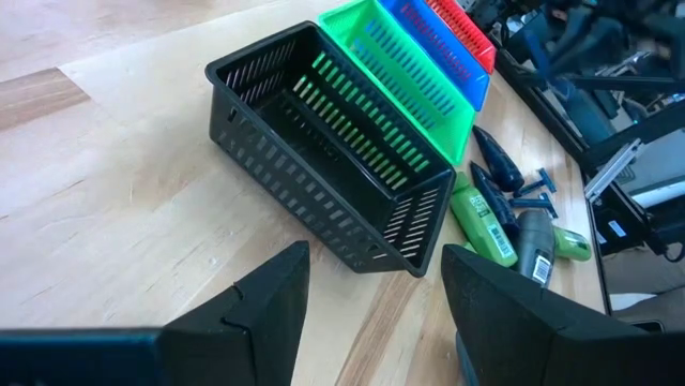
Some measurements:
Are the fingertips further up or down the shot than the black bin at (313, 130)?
Down.

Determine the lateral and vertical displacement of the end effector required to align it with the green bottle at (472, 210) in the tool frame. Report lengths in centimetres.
10.5cm to the right, then 6.5cm down.

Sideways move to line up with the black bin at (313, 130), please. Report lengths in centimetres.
3.7cm to the left.

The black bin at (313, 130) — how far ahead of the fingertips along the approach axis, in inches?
~7.3in.

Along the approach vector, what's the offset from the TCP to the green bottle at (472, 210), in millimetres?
~196mm.

